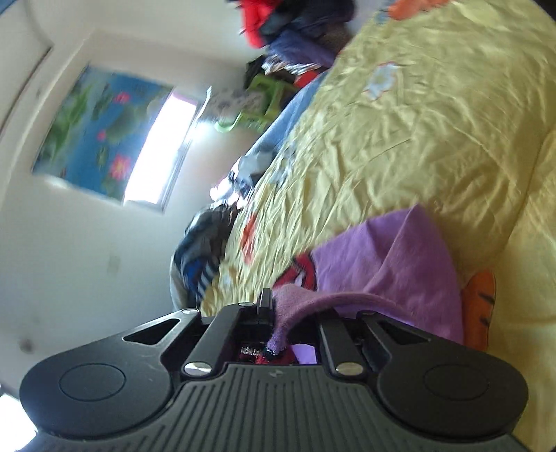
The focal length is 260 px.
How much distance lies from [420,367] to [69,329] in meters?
2.69

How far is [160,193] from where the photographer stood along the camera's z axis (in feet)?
6.87

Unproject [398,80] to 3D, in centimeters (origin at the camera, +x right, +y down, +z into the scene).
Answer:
(14.3, -17.5, 23.3)

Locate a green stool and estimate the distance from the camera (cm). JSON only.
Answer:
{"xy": [263, 101], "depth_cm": 192.3}

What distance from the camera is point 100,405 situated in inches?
1.41

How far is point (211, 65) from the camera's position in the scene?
7.289 feet

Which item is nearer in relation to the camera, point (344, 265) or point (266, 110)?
point (344, 265)

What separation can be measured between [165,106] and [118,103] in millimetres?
486

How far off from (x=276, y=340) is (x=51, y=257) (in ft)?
8.43

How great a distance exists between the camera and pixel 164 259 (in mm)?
2072

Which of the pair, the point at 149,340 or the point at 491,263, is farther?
the point at 491,263

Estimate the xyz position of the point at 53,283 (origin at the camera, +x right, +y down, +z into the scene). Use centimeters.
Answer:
(-200.3, 45.3, 168.3)

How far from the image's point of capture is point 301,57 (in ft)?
3.42

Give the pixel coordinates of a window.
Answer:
(163, 153)

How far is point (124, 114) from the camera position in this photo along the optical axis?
6.354ft

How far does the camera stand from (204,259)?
80.0cm

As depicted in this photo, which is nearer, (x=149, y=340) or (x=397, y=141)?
(x=149, y=340)

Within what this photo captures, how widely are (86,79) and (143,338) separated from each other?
9.793ft

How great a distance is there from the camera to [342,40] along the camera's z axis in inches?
37.79
